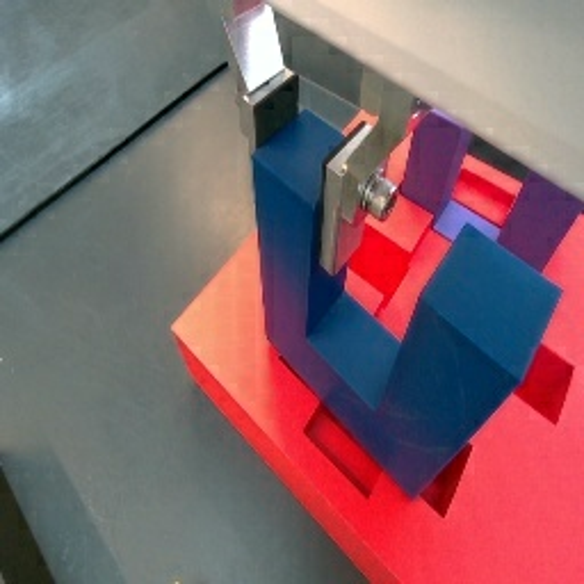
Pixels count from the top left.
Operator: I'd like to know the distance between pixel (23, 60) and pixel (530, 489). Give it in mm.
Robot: roughly 481 millimetres
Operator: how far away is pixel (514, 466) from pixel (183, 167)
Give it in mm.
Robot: roughly 338 millimetres
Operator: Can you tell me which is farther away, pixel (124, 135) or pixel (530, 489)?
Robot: pixel (124, 135)
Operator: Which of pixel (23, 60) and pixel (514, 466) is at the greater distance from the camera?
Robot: pixel (23, 60)
